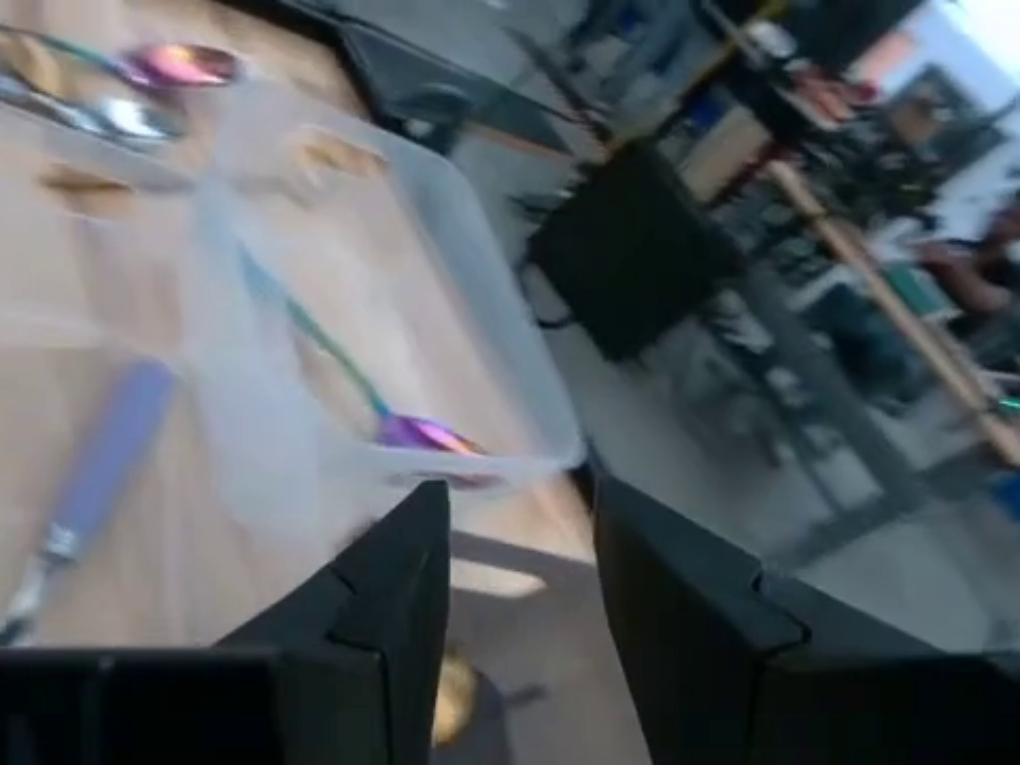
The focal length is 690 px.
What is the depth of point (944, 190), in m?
2.612
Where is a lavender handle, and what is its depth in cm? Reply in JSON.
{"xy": [120, 438], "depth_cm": 25.0}
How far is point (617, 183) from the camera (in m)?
2.255
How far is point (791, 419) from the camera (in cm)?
273.6
